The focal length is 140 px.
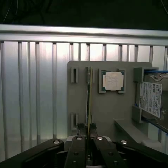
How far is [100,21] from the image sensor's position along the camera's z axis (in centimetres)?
111.6

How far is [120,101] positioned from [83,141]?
25.3 cm

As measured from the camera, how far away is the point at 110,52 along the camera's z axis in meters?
0.334

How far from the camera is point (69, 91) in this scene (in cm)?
32.5

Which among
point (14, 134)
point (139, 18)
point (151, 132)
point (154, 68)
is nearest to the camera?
point (154, 68)

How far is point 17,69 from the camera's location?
31.3 centimetres

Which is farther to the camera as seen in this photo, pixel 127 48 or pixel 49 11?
pixel 49 11

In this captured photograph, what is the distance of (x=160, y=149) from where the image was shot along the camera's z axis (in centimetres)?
21.2

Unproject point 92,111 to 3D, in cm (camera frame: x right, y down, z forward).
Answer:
(2.0, 6.6, 33.3)

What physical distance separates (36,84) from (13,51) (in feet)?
0.297

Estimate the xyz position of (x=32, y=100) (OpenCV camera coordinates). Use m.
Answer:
(-0.124, 0.040, 0.323)

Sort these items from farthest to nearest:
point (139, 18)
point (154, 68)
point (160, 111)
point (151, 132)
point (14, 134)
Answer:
1. point (139, 18)
2. point (151, 132)
3. point (14, 134)
4. point (154, 68)
5. point (160, 111)

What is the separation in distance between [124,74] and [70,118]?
0.164 meters

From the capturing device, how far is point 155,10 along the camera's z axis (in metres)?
1.179

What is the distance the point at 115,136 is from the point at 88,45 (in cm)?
23.2

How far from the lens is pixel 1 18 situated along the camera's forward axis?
104.2 centimetres

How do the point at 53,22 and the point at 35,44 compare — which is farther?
the point at 53,22

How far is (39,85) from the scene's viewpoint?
32.2cm

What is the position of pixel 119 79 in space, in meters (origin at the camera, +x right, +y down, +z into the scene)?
(0.082, -0.010, 0.321)

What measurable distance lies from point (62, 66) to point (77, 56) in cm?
4.2

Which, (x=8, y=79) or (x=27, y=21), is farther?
(x=27, y=21)

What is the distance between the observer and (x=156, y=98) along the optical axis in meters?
0.257

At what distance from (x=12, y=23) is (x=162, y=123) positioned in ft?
3.920
